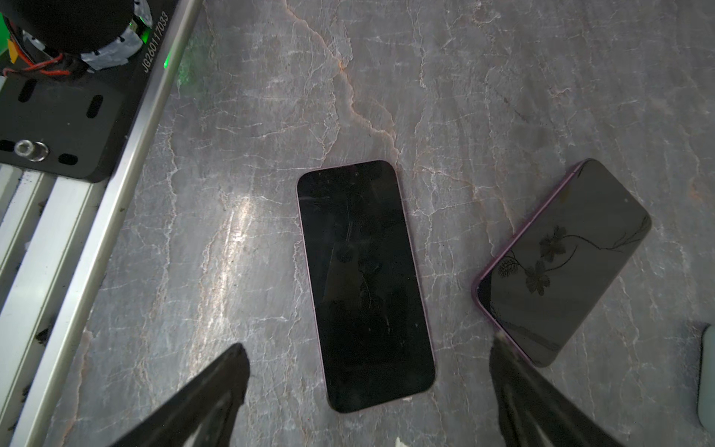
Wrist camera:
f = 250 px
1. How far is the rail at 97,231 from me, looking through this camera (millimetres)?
159 millimetres
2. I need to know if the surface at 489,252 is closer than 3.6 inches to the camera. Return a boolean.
false
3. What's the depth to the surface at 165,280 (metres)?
0.161 metres
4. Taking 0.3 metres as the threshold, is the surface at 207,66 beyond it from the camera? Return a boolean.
false
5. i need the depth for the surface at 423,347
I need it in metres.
0.170 metres
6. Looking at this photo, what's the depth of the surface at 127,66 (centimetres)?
16.9 centimetres
